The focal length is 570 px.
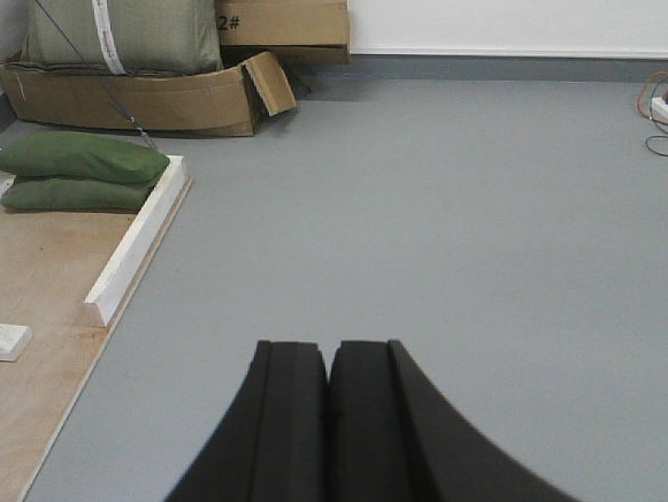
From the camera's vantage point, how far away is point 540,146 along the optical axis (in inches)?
78.36

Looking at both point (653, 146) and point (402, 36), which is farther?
point (402, 36)

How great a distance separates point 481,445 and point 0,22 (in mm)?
2471

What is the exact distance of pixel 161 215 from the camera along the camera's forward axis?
1.613 m

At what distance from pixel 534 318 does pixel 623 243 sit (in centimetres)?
42.4

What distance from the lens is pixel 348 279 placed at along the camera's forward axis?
1467mm

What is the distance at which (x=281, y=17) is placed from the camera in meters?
2.073

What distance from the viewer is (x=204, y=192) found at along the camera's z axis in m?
1.788

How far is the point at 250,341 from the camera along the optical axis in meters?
1.281

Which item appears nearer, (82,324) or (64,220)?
(82,324)

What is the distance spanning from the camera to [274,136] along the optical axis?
2.070 m

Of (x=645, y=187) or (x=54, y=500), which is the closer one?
(x=54, y=500)

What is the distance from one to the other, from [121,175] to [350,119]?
919 mm

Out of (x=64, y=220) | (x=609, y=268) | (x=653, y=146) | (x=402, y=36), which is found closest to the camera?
(x=609, y=268)

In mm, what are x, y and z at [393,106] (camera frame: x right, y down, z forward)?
(238, -575, 2249)

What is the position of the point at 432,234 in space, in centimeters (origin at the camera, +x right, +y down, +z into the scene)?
(28.0, -4.8, 161.2)

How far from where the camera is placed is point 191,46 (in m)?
1.839

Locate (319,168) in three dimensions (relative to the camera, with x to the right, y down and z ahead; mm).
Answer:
(-50, -275, 1890)

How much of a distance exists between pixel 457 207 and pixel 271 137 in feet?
2.456

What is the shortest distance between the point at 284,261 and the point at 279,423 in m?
1.423

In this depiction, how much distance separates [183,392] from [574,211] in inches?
47.45

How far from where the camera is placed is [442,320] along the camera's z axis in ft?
4.449

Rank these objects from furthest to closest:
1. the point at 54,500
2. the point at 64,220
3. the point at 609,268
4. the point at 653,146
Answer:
the point at 653,146, the point at 64,220, the point at 609,268, the point at 54,500
